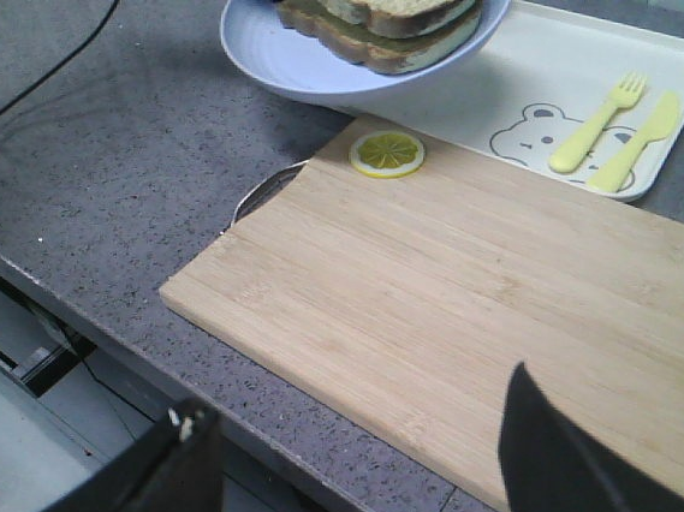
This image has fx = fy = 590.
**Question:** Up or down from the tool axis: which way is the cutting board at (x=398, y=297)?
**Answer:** down

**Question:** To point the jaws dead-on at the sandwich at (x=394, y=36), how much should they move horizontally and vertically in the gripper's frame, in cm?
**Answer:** right: 3.0 / up: 8.1

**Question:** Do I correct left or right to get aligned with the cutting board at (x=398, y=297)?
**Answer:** right

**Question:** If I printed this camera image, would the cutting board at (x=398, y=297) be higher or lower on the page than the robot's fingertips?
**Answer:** higher

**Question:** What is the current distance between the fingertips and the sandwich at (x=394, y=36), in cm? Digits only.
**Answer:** 37.3

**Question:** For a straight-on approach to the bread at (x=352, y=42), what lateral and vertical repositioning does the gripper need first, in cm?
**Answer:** left: 0.0 / up: 7.7

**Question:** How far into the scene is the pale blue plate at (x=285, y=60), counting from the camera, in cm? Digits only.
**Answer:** 47.6

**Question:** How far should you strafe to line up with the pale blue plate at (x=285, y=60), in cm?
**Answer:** left: 5.4

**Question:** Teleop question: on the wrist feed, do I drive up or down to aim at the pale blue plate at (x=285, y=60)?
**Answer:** up

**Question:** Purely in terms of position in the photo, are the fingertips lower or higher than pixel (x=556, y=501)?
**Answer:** higher

